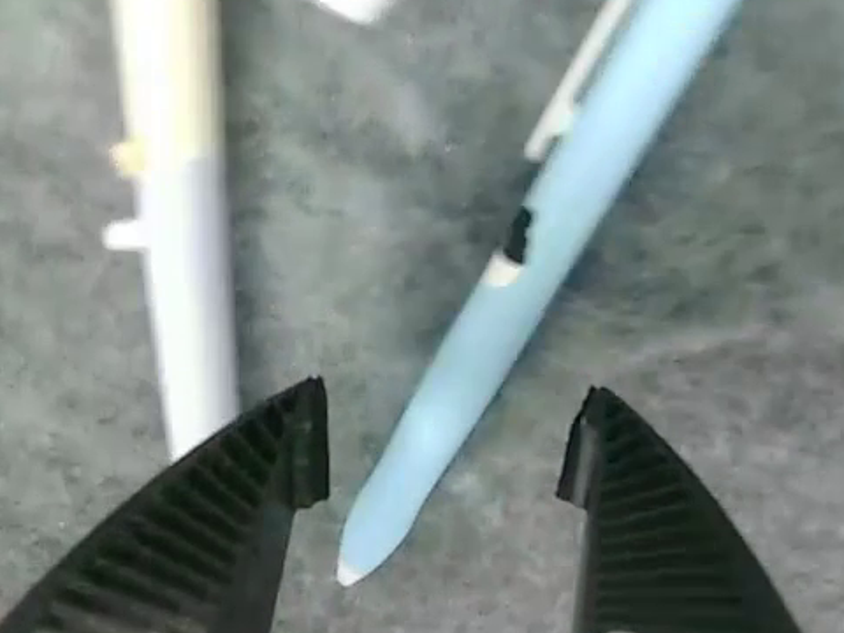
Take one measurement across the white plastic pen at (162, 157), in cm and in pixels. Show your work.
Physical size ≈ 1.4 cm
Endpoints: (118, 160), (222, 155)
Apparent size = √((222 − 118)² + (160 − 155)²) = 104 px
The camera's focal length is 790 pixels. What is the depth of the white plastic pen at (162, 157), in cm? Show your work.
Depth = focal length × physical size ÷ apparent size = 790 × 1.4 ÷ 104 = 10.6 cm
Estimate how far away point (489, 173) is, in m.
0.119
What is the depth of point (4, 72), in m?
0.117
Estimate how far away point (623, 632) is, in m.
0.081
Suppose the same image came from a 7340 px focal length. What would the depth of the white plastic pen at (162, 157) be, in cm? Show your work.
Depth = focal length × physical size ÷ apparent size = 7340 × 1.4 ÷ 104 = 98.8 cm
